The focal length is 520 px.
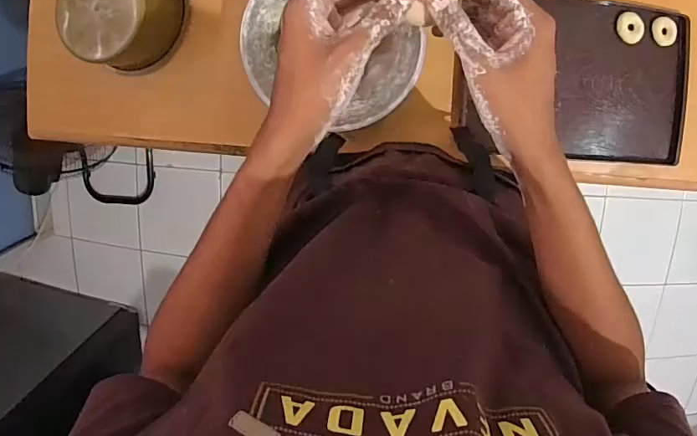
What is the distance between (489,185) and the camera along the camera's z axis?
0.482m

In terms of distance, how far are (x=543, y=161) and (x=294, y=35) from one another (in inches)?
7.47

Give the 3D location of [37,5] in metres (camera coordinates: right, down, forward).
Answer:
(-0.546, -0.354, 0.722)

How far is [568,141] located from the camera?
0.722 meters

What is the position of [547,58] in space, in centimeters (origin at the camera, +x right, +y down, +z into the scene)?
(13.4, -10.3, 31.4)

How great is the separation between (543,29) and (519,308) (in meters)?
0.208

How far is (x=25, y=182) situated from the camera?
127.8cm

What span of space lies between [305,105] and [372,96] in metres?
0.386

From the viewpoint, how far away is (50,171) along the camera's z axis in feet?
4.141

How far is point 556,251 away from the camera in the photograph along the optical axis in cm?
36.5

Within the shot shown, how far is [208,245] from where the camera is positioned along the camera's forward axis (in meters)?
0.377

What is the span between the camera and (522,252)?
17.01 inches

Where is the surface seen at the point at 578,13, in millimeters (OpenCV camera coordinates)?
(342, -290, 658)

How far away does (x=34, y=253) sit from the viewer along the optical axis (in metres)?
1.582

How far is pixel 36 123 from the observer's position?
804mm

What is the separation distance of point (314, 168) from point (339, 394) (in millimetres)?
342
